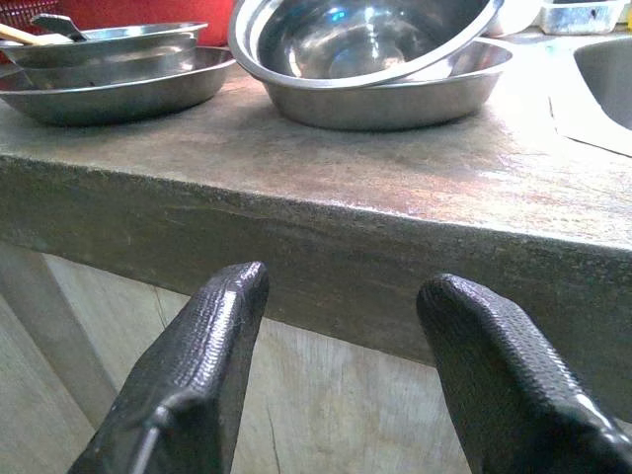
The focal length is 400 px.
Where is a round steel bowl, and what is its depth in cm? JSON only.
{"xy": [450, 89], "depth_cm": 19.7}
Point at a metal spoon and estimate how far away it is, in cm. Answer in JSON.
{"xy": [57, 24], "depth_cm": 22.1}
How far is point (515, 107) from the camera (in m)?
0.250
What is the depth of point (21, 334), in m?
0.374
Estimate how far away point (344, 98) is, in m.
0.215
